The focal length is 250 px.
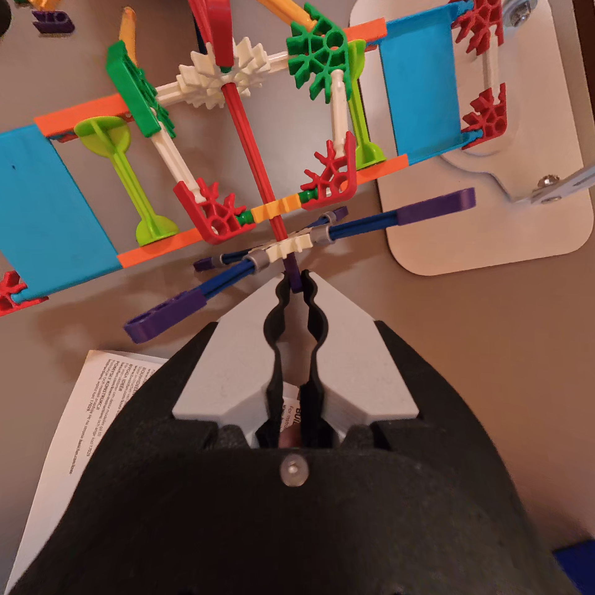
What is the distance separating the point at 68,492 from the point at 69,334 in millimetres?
95

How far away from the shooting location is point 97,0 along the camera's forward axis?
0.182 m

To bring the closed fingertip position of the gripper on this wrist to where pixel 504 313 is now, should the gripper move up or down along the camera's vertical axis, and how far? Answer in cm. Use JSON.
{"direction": "down", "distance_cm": 2.7}

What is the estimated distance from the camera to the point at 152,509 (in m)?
0.044

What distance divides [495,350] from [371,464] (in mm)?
196

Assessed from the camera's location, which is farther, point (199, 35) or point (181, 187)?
point (199, 35)

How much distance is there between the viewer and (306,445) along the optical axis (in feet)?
0.551

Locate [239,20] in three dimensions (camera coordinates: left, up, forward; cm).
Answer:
(4.4, 21.0, 18.9)

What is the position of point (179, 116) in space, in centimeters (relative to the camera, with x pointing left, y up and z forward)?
(8.6, 13.2, 18.3)

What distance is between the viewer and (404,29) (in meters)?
0.111

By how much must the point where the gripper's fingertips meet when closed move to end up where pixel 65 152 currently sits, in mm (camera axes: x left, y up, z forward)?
(164, 87, 24)

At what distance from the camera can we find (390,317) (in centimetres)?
18.7

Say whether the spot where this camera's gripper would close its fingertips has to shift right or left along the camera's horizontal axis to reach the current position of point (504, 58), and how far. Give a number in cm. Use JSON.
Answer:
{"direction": "right", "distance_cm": 16.2}

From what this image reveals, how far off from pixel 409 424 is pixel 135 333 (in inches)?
3.44

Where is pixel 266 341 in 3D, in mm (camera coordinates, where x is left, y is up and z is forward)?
(11, -15, 86)

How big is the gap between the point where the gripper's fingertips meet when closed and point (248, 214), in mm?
56

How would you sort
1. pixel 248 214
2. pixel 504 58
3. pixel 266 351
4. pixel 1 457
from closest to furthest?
pixel 266 351, pixel 248 214, pixel 1 457, pixel 504 58

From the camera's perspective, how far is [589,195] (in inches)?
7.97

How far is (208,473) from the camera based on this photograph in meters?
0.049

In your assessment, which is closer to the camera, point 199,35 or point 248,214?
point 248,214

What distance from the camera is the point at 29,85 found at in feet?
0.578

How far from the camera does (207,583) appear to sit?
3.7 cm

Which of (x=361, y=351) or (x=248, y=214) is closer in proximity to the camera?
(x=361, y=351)

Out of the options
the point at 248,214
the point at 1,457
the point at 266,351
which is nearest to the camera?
the point at 266,351

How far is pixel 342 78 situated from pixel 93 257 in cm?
12.5

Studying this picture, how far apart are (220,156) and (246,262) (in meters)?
0.118

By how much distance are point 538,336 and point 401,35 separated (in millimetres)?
220
